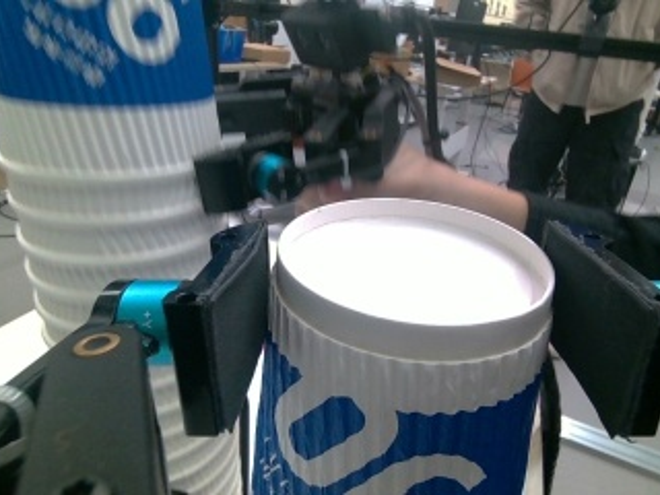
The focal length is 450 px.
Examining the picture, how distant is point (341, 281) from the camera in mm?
86

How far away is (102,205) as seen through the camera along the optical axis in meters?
0.161

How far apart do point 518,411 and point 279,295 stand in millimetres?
50

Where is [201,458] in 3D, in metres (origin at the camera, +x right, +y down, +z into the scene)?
(-0.062, 0.103, 0.223)

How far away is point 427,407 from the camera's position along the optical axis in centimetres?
7.5

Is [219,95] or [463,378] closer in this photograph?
[463,378]

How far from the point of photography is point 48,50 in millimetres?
142

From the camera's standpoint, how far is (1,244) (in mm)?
2001

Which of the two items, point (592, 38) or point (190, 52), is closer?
point (190, 52)

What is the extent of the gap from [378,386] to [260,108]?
0.202 metres

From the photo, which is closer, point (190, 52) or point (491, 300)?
point (491, 300)

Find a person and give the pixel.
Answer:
[597,62]

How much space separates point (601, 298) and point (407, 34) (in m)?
0.174

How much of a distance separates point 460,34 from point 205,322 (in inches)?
43.39

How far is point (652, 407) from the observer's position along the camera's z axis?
0.226 feet

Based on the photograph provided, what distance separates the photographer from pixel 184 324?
7.3 centimetres

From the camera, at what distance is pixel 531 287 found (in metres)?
0.088

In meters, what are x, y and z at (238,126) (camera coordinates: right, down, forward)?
(-0.050, -0.067, 0.252)
